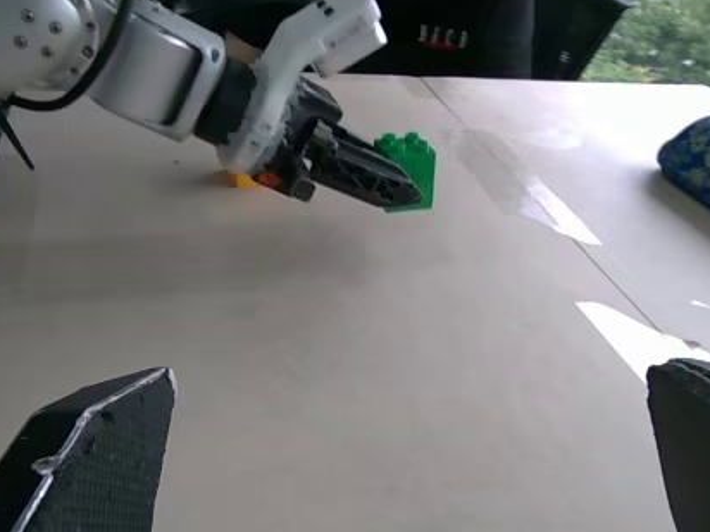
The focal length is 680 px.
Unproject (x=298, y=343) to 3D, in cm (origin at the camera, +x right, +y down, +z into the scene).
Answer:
(-3.0, 4.2, 36.2)

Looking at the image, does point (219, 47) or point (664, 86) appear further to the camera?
point (664, 86)

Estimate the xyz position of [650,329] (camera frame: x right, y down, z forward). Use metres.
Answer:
(0.185, 0.040, 0.422)

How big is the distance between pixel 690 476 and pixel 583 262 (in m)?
0.412

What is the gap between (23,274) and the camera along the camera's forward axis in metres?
0.378

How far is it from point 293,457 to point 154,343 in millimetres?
103

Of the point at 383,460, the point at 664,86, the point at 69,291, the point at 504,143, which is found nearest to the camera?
the point at 383,460

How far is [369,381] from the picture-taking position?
34.4 centimetres

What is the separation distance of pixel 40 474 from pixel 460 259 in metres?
0.406

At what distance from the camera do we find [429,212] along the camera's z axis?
50.8 centimetres

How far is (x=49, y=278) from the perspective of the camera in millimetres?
380

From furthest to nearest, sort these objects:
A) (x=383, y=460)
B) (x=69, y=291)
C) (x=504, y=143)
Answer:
1. (x=504, y=143)
2. (x=69, y=291)
3. (x=383, y=460)

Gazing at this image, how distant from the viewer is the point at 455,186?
1.814 ft

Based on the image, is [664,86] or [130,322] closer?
[130,322]

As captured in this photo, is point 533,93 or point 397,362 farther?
point 533,93

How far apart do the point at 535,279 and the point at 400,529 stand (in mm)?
230

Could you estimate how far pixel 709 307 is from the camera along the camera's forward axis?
457 mm

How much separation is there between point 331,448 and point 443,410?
62 mm

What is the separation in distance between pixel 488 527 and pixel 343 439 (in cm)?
7.5

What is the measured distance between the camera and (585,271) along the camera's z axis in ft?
1.542

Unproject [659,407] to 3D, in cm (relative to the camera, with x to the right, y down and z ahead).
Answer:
(4.3, 2.0, 9.5)

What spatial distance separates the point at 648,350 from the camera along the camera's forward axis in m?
0.403

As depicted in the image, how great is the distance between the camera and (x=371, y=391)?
33.7 cm
